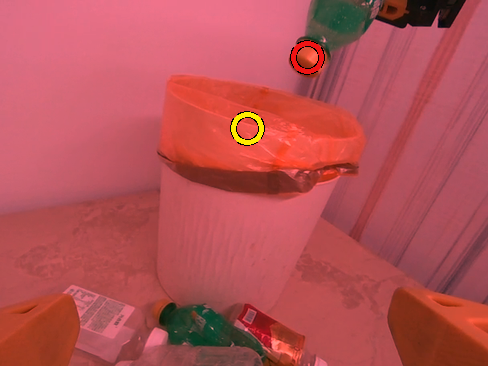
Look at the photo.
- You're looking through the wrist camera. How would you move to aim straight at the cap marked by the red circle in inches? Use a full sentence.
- To center the cap marked by the red circle on the tool axis, the gripper moves 2.0in right and 2.4in up.
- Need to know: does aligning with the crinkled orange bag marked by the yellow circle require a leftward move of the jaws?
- no
